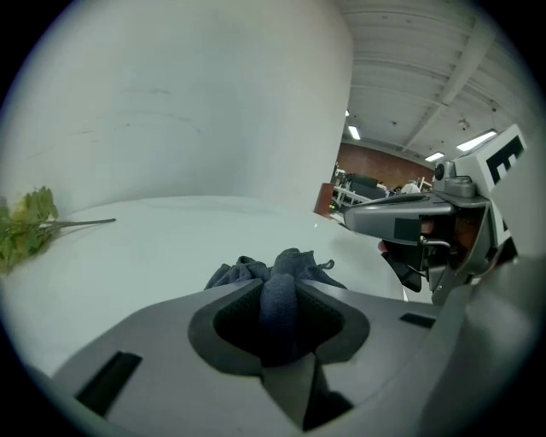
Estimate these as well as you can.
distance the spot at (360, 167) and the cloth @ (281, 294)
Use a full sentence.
Between the spot at (360, 167) and the cloth @ (281, 294), the distance is 540.0 centimeters.
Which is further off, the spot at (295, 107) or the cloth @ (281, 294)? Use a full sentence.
Given the spot at (295, 107) and the cloth @ (281, 294), the farther one from the lens is the spot at (295, 107).
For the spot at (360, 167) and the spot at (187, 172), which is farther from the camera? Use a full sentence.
In this photo, of the spot at (360, 167) and the spot at (187, 172), the more distant one is the spot at (360, 167).
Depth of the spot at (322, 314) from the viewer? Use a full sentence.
The distance from the camera to the spot at (322, 314) comes out to 6.5 centimeters.
